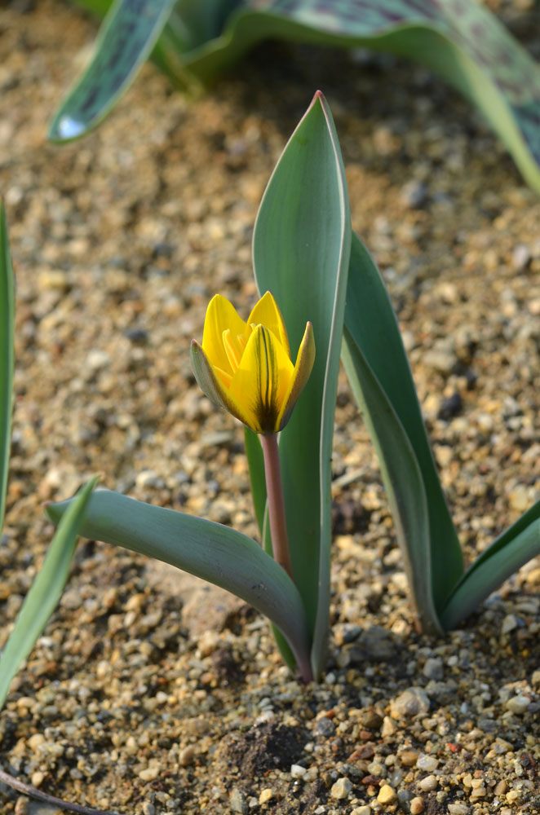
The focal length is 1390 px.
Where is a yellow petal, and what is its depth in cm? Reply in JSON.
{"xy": [298, 376], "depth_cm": 28.0}
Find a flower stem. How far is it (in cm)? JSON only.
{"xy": [276, 503], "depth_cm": 30.8}
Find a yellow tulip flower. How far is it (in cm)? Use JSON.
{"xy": [251, 363], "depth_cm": 27.7}
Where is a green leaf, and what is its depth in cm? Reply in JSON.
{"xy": [310, 296], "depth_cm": 31.5}
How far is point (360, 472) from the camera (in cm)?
41.5
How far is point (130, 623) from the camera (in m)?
0.383
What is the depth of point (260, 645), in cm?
36.9
